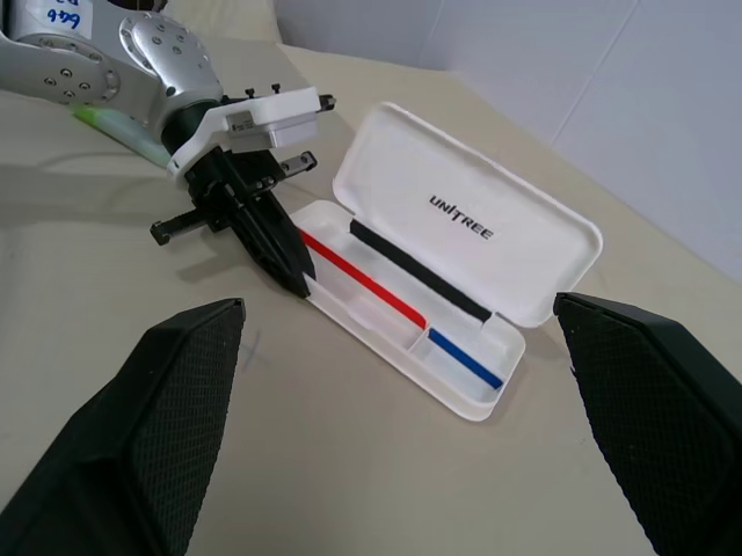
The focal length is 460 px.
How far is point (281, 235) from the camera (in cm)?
30.4
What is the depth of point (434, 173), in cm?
31.7
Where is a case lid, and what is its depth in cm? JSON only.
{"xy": [506, 243], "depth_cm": 31.0}
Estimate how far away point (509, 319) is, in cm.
32.6
